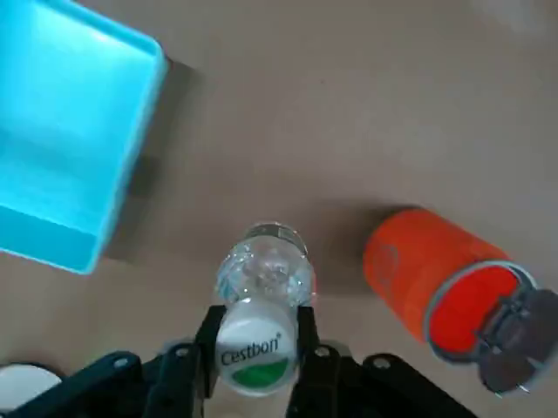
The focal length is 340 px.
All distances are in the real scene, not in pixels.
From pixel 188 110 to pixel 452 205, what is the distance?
492mm

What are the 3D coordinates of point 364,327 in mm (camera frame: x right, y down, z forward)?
(171, 231, 683)

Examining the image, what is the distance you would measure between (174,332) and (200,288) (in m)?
0.101

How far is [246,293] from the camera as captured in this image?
15.4 cm

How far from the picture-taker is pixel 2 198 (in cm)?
50.3

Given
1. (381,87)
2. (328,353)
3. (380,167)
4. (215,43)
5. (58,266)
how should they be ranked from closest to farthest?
1. (328,353)
2. (58,266)
3. (215,43)
4. (381,87)
5. (380,167)

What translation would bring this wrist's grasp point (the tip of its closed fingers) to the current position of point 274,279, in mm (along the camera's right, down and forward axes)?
(5, -20, 4)

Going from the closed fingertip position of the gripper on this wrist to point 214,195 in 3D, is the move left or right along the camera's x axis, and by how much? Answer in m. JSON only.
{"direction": "left", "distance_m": 0.098}

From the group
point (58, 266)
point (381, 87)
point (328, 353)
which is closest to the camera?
point (328, 353)

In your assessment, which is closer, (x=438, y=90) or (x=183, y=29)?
(x=183, y=29)

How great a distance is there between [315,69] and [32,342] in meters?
0.660

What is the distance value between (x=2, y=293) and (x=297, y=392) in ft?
2.160

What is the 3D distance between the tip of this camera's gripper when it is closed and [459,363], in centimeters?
40.5

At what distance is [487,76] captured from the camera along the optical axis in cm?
55.7

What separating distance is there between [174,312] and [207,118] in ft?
1.129

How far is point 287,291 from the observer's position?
156 mm

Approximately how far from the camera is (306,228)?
595mm

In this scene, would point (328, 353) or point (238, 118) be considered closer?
point (328, 353)

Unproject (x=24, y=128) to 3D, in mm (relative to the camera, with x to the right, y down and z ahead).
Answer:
(-365, -122, 479)

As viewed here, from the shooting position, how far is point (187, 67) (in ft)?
1.595

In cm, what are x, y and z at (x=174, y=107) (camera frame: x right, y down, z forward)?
(-15.7, -15.8, 50.0)

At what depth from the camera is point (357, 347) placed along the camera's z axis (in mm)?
696

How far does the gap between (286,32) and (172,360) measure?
1.636 ft

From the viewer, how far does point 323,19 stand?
0.494 metres

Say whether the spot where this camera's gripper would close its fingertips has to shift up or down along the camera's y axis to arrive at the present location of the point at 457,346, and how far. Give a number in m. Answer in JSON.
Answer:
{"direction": "down", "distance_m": 0.126}

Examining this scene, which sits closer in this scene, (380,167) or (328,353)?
(328,353)

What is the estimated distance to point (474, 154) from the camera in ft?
1.960
